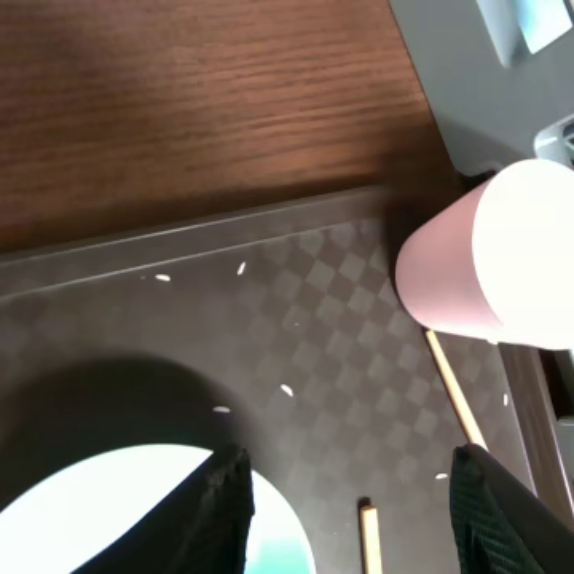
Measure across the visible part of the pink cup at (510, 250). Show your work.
Physical size ≈ 7.0 cm
Endpoints: (498, 339), (524, 161)
Size in pixels = sqrt((524 - 498)^2 + (339 - 161)^2) = 180 px
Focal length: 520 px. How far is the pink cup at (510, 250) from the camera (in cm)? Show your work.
Depth = focal length * physical size / size in pixels = 520 * 7.0 / 180 = 20.2 cm
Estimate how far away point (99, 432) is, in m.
0.210
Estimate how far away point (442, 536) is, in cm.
26.6
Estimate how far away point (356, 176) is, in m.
0.271
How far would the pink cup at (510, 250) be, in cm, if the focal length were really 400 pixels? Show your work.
Depth = focal length * physical size / size in pixels = 400 * 7.0 / 180 = 15.6 cm
